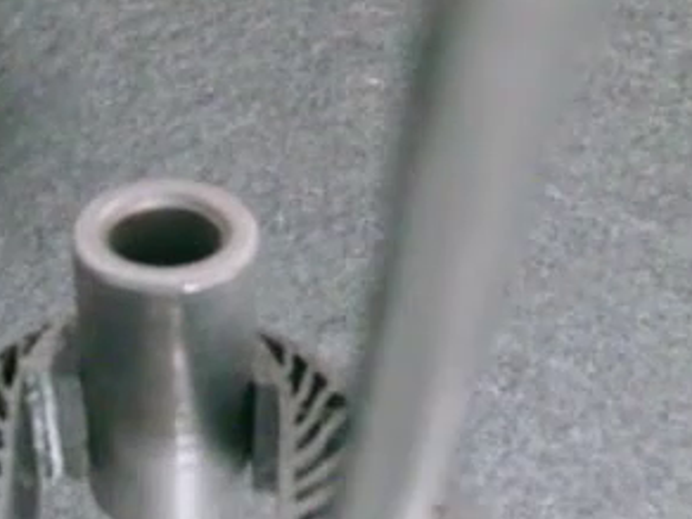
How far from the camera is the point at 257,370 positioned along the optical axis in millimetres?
122

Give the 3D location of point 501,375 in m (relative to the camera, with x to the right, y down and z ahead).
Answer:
(0.028, 0.021, 0.200)

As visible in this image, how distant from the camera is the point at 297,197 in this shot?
0.20 m

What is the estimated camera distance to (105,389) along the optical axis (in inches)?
4.53

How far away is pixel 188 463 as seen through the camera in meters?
0.12

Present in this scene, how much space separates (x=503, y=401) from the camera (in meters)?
0.20

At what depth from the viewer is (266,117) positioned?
19.6 centimetres

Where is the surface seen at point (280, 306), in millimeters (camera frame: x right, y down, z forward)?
(-12, 9, 193)

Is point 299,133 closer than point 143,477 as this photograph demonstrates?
No

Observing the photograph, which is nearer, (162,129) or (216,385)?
(216,385)

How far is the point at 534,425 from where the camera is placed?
201mm

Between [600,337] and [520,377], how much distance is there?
1.7cm

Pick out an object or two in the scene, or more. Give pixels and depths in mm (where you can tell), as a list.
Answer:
- blurred dark cable (503, 107)
- dark grey sleeve (167, 321): 106 mm

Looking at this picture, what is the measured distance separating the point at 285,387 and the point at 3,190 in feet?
0.30

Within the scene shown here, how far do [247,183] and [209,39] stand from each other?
2.8cm

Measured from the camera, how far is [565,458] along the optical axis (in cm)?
20.1

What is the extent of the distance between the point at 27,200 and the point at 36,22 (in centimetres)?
3.3
